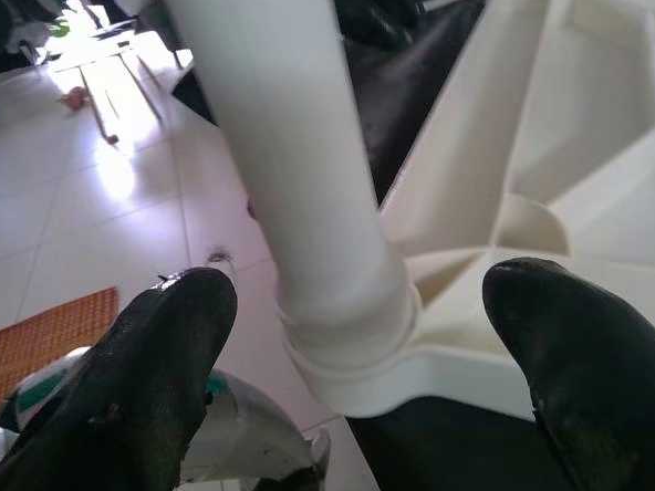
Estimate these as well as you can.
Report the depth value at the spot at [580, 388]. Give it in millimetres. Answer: 70 millimetres.
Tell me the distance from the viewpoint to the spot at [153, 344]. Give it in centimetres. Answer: 7.2 centimetres.
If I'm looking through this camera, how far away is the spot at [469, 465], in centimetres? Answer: 15.0 centimetres.
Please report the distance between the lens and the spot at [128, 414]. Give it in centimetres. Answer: 6.3 centimetres.
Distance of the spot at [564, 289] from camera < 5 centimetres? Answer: No.
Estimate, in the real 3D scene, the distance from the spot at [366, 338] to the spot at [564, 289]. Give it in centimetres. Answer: 8.7 centimetres.
